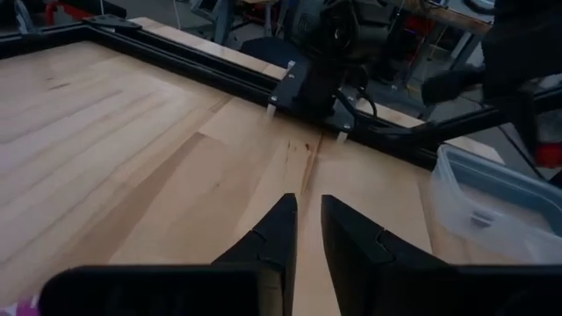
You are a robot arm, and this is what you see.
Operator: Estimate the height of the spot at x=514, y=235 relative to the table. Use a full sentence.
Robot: Relative to the table, the height of the spot at x=514, y=235 is 3.4 cm.
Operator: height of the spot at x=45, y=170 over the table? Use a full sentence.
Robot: Measured up from the table, the spot at x=45, y=170 is at 0.0 cm.
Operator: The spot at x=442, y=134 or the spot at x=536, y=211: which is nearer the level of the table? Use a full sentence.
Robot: The one that's lower is the spot at x=536, y=211.
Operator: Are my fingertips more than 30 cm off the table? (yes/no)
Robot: No.
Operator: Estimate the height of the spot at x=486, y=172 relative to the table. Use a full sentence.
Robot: The spot at x=486, y=172 is 4.1 cm above the table.
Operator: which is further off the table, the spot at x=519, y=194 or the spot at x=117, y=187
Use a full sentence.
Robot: The one that's higher is the spot at x=519, y=194.
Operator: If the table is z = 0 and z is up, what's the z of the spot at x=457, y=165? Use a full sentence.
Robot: The spot at x=457, y=165 is 3.7 cm above the table.
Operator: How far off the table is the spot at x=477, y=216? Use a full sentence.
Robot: Relative to the table, the height of the spot at x=477, y=216 is 3.9 cm.
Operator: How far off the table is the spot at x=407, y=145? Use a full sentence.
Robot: The spot at x=407, y=145 is 2.4 cm above the table.
